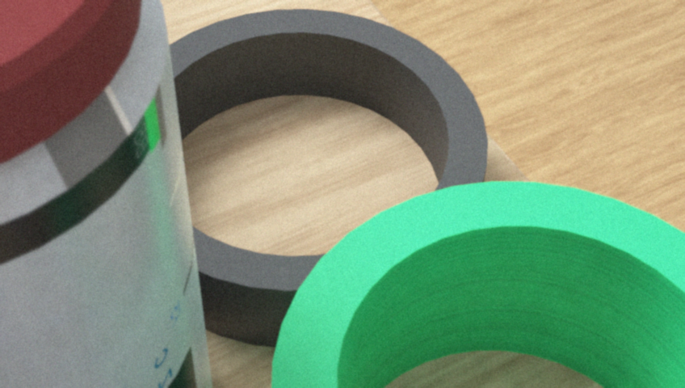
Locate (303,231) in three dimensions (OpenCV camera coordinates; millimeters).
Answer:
(-10, 10, 299)

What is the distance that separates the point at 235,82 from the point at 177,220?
139 millimetres

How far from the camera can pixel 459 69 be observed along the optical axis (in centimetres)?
165.8

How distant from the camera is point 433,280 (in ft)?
0.812

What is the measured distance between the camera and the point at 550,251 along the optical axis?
24.5cm

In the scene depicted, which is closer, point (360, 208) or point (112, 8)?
point (112, 8)

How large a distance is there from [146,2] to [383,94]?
6.09 inches

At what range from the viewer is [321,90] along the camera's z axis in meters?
0.329

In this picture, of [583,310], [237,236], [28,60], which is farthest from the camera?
[237,236]

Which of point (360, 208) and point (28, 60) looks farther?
point (360, 208)

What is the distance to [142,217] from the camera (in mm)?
170

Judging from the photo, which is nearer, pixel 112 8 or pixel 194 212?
pixel 112 8

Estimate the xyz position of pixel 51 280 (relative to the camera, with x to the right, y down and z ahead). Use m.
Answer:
(-0.040, 0.012, 0.159)

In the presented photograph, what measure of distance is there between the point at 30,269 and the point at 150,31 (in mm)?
38

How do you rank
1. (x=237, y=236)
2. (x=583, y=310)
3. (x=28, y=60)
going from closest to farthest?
(x=28, y=60), (x=583, y=310), (x=237, y=236)

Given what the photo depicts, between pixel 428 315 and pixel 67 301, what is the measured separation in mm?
111

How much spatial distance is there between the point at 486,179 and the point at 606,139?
4.280ft

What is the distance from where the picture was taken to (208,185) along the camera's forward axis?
1.011ft

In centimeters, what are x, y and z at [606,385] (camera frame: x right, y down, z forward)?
(6.2, 4.5, 26.9)

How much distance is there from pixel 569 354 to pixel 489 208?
49 millimetres

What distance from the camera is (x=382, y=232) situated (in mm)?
238

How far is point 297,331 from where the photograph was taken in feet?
0.727

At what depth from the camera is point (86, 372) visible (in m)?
0.179
